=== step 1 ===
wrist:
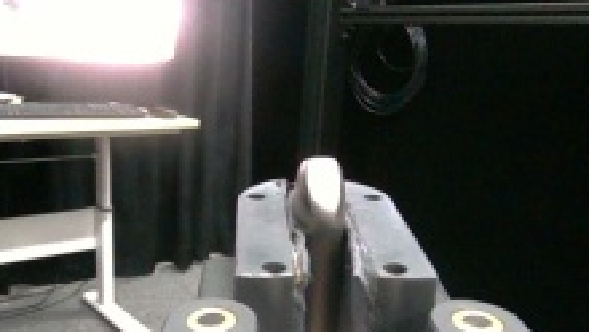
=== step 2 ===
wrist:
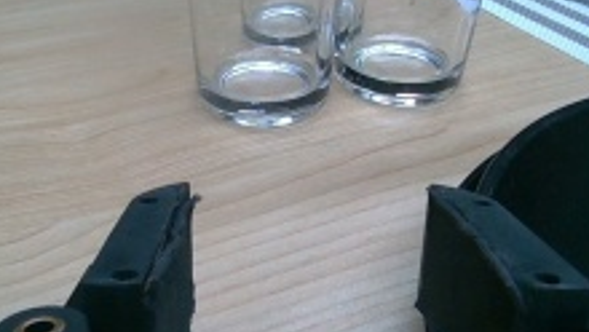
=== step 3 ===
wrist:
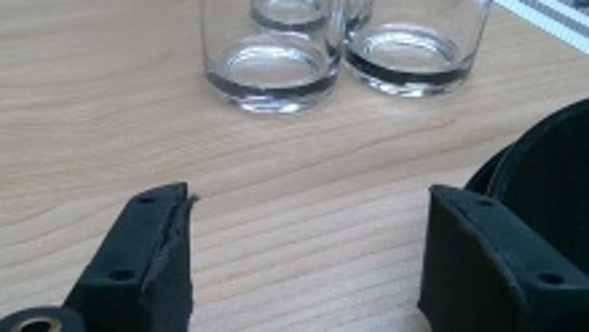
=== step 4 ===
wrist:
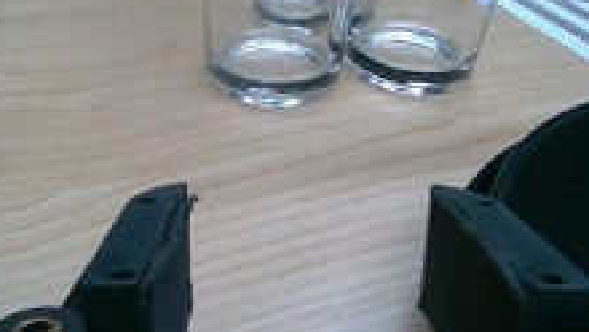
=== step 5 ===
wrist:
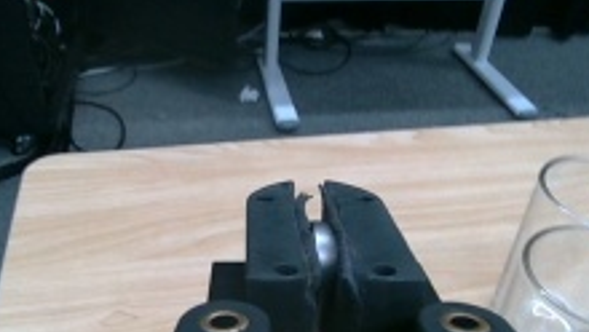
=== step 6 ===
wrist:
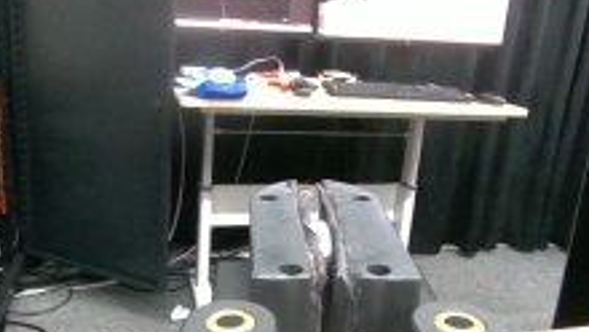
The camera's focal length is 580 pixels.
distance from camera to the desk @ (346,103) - 5 ft
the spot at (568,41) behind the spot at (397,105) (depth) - 3 ft
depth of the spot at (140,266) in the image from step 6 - 6 ft
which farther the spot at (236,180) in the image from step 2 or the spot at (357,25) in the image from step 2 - the spot at (357,25) in the image from step 2
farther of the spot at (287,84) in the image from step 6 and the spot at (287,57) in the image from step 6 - the spot at (287,57) in the image from step 6
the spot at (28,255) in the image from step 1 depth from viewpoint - 6 ft
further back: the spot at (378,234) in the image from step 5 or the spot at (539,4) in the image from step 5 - the spot at (539,4) in the image from step 5
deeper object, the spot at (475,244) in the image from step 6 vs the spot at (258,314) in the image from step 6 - the spot at (475,244) in the image from step 6
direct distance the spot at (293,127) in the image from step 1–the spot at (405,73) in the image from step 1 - 1 ft
